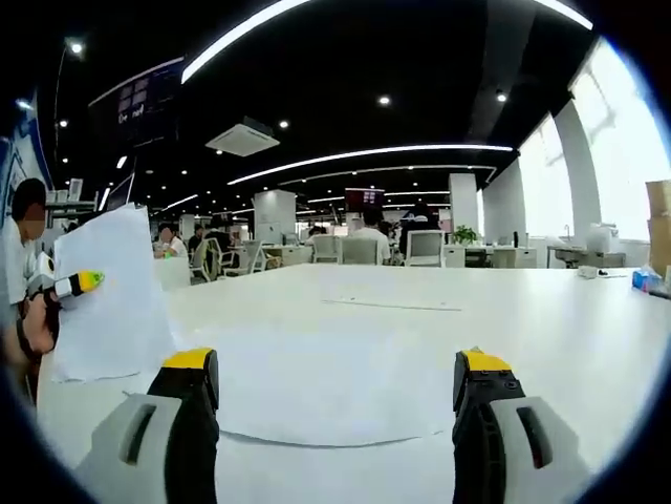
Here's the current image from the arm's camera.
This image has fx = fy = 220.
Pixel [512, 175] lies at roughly 344.9 centimetres from the camera.
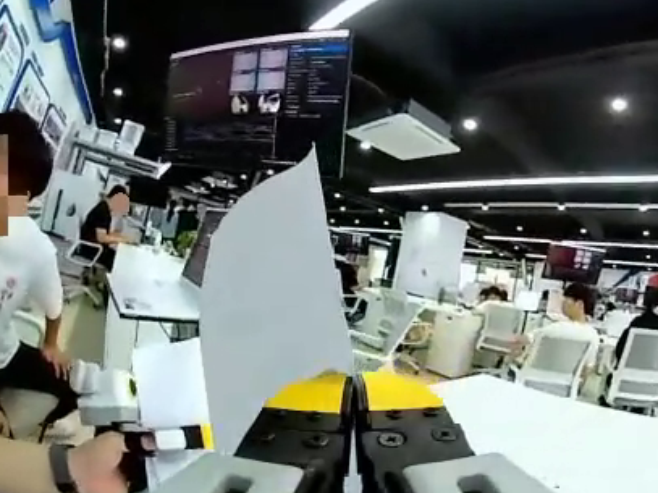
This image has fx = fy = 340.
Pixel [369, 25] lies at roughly 228.9 centimetres from the camera.
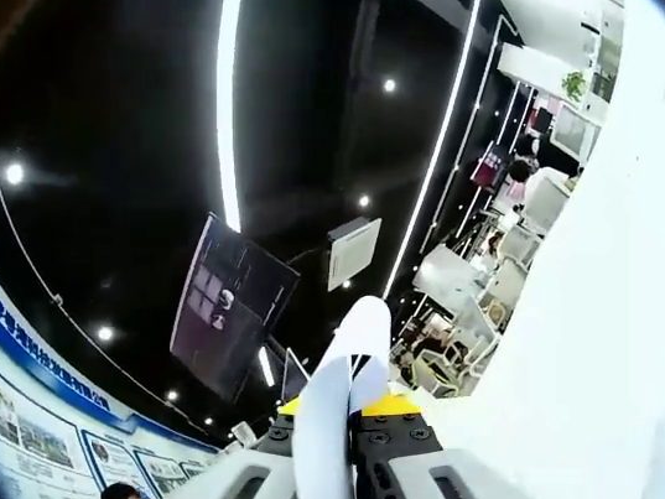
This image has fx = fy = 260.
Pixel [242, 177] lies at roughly 223.9 centimetres from the camera.
